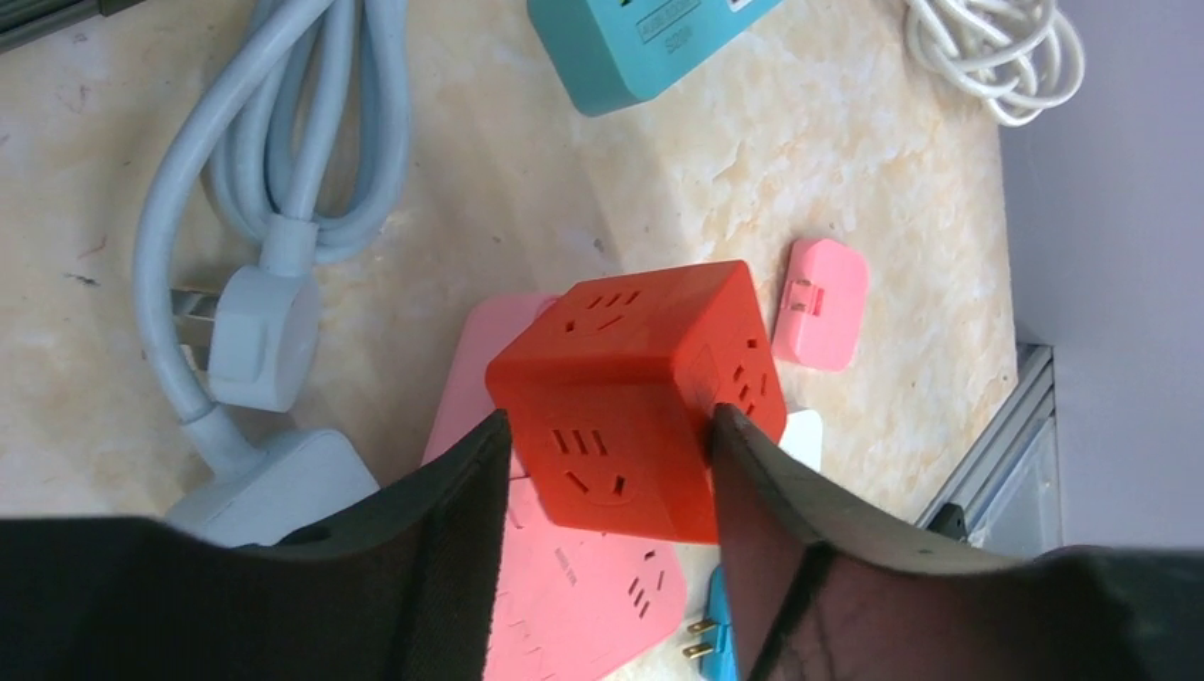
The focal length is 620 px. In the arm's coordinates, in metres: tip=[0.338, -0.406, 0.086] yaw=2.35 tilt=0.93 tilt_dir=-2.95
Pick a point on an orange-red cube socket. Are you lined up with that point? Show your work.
Orange-red cube socket: pixel (626, 375)
Where the gripper would land if lowered vertically: (612, 420)
Error right in the picture: about -0.003 m
Error up in the picture: about 0.013 m
Picture right, in the arm's axes = (cos(yaw), sin(yaw)) = (cos(2.35), sin(2.35)) = (-0.703, 0.711)
Picture up, in the arm's axes = (-sin(yaw), cos(yaw)) = (-0.711, -0.703)
Move = error right * picture right + error up * picture up = -0.003 * (-0.703, 0.711) + 0.013 * (-0.711, -0.703) = (-0.007, -0.011) m
Target = tip + move = (0.338, -0.406) + (-0.007, -0.011) = (0.331, -0.417) m
Distance to move = sqrt((-0.007)^2 + (-0.011)^2) = 0.013 m
Lined up (within 0.02 m)? 0.013 < 0.02, so yes
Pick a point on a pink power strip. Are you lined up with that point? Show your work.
Pink power strip: pixel (568, 598)
Where the gripper would land if lowered vertically: (612, 420)
Error right in the picture: about 0.012 m, after correcting for the viewing angle (in raw pixels, the point is left of the landing spot)
Error up in the picture: about -0.069 m
Picture right, in the arm's axes = (cos(yaw), sin(yaw)) = (cos(2.35), sin(2.35)) = (-0.703, 0.711)
Picture up, in the arm's axes = (-sin(yaw), cos(yaw)) = (-0.711, -0.703)
Move = error right * picture right + error up * picture up = 0.012 * (-0.703, 0.711) + (-0.069) * (-0.711, -0.703) = (0.041, 0.057) m
Target = tip + move = (0.338, -0.406) + (0.041, 0.057) = (0.379, -0.349) m
Distance to move = sqrt(0.041^2 + 0.057^2) = 0.070 m
Lined up (within 0.02 m)? 0.070 >= 0.02, so no
